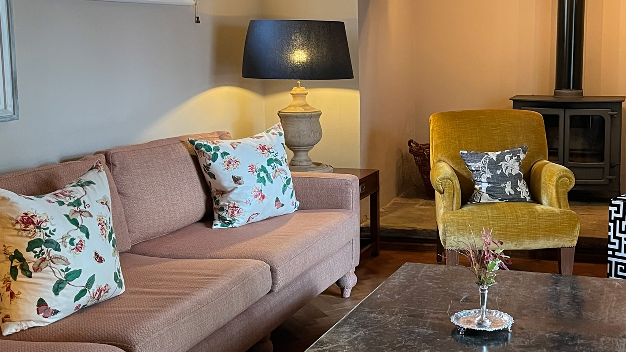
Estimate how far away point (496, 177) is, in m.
3.779
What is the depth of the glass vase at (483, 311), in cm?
226.2
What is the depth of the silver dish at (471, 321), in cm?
226.4
